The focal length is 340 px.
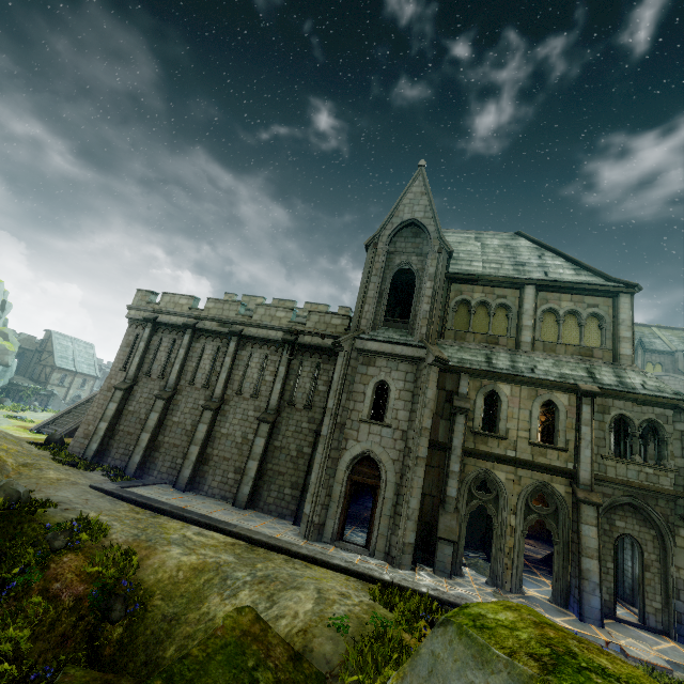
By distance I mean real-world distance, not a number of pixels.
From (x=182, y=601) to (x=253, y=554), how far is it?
286 cm

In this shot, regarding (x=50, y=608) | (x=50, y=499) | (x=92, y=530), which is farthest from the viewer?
(x=50, y=499)

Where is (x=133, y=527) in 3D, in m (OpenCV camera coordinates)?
(-7.13, 6.33, 11.67)

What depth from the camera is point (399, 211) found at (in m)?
18.2

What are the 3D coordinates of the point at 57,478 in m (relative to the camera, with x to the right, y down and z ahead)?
(-12.00, 5.74, 14.41)

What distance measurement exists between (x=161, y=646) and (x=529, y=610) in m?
8.91

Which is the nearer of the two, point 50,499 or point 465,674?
point 465,674

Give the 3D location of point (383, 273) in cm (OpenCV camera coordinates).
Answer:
(214, -358, 1777)

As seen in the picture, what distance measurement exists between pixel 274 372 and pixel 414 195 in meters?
12.4

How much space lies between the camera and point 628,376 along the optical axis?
14930 mm

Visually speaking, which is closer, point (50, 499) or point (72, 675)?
point (72, 675)

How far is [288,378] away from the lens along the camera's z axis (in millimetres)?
19031

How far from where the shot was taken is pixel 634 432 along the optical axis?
13.9 m

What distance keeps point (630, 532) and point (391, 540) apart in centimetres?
909

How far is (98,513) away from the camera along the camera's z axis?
12070 millimetres

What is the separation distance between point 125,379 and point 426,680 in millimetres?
22763

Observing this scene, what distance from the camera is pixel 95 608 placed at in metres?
8.52

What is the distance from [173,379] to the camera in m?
20.2

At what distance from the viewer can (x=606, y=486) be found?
1344cm

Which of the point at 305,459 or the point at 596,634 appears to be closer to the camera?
the point at 596,634

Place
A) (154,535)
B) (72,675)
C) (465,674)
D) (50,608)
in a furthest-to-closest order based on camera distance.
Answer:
1. (154,535)
2. (50,608)
3. (72,675)
4. (465,674)

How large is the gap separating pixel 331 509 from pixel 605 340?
592 inches

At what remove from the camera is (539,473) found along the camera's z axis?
1406cm
